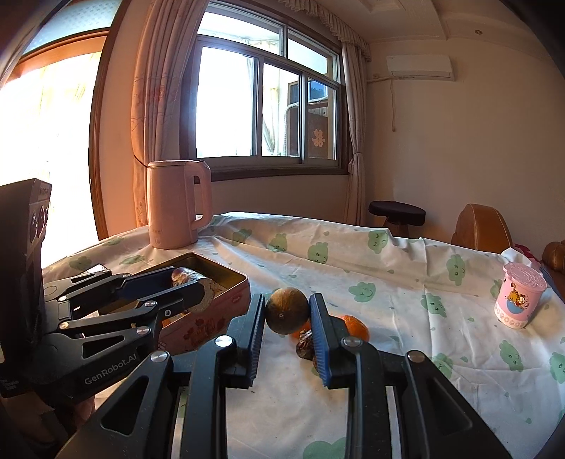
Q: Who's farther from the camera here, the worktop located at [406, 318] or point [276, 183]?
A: Point [276, 183].
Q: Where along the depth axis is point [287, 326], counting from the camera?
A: 4.3 inches.
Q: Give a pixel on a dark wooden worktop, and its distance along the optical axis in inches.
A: This photo doesn't show any dark wooden worktop.
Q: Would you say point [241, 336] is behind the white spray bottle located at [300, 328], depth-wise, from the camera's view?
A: I can't find the white spray bottle in this picture.
